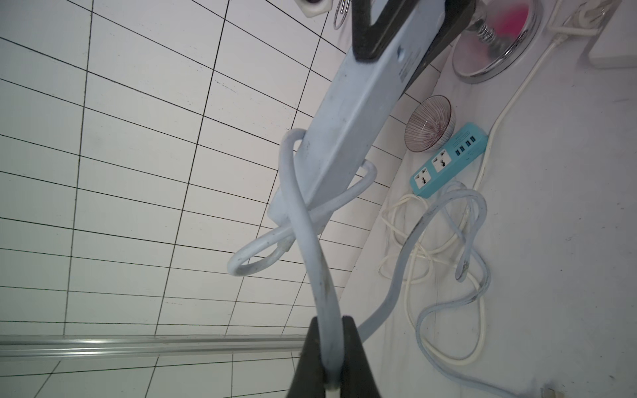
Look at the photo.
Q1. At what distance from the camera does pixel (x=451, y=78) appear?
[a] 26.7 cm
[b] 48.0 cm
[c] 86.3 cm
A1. [b] 48.0 cm

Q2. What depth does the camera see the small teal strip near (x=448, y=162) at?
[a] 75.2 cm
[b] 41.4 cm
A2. [b] 41.4 cm

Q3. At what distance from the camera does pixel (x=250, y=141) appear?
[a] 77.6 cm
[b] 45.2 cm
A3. [b] 45.2 cm

